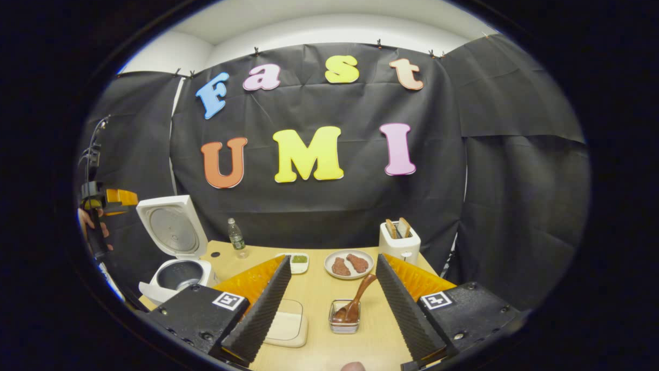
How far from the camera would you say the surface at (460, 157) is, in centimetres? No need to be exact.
84 cm
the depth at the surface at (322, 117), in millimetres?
888 mm
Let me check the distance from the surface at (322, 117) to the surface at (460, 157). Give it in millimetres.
877 mm
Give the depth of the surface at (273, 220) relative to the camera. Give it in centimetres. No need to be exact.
89 cm
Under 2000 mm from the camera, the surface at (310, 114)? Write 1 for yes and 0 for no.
1
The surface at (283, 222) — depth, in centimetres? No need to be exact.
89 cm
